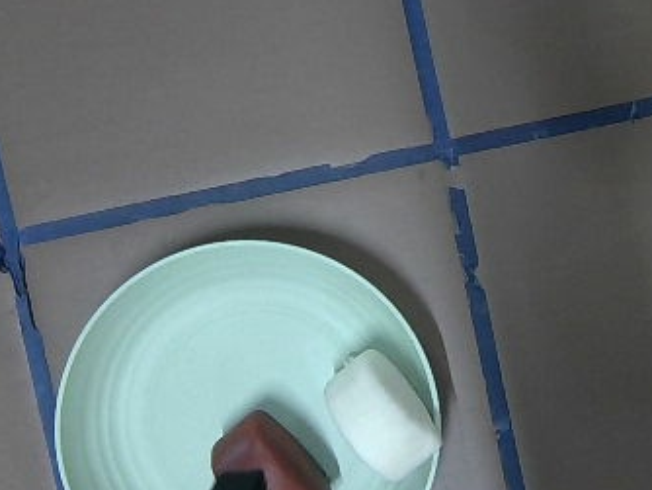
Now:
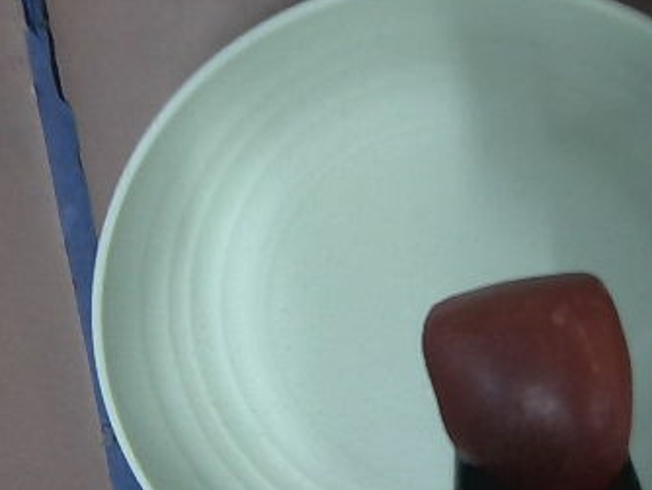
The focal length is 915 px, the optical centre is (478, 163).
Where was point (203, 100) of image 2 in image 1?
[108, 317]
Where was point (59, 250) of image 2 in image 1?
[35, 415]
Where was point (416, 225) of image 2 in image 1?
[226, 369]
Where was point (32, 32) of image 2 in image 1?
[18, 296]
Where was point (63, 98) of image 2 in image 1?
[36, 330]
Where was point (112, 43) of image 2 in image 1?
[61, 297]
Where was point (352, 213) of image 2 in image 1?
[192, 367]
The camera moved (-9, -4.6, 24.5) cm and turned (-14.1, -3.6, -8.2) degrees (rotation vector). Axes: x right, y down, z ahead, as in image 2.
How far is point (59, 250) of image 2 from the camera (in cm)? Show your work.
In image 1: (35, 415)
Lens distortion: small
Corrected for the turn = (35, 415) rotated by (14.1, 3.6, 8.2) degrees = (101, 123)
Disparity in y = 123 − 250 = -127 px
Pixels from centre = 123 − 163 = -40 px
Depth = (focal length × move down − pixels from centre × move ahead) ÷ disparity = (915 × (-4.6) − (-40) × 24.5) ÷ (-127) = (-4209 − (-980)) ÷ (-127) = -3229 ÷ (-127) = 25.4 cm
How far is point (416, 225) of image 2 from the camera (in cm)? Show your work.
In image 1: (226, 369)
Lens distortion: small
Corrected for the turn = (226, 369) rotated by (14.1, 3.6, 8.2) degrees = (281, 107)
Disparity in x = 281 − 416 = -135 px
Pixels from centre = 281 − 478 = -197 px
Depth = (focal length × move right − pixels from centre × move ahead) ÷ disparity = (915 × (-9) − (-197) × 24.5) ÷ (-135) = (-8235 − (-4826.5)) ÷ (-135) = -3408.5 ÷ (-135) = 25.2 cm
